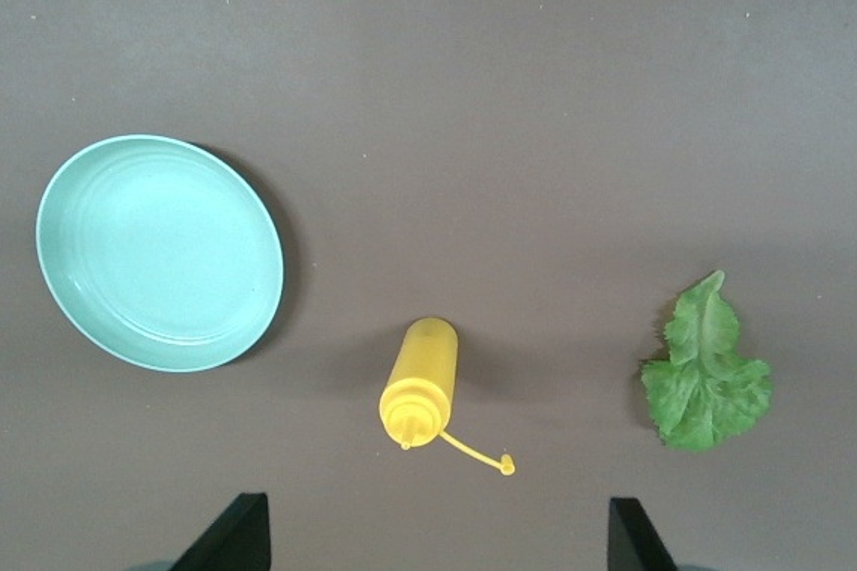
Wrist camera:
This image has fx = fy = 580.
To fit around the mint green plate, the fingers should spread 7.8 inches.
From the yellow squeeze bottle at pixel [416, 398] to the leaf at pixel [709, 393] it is 11.5 inches.
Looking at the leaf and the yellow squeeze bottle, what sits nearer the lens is the yellow squeeze bottle.
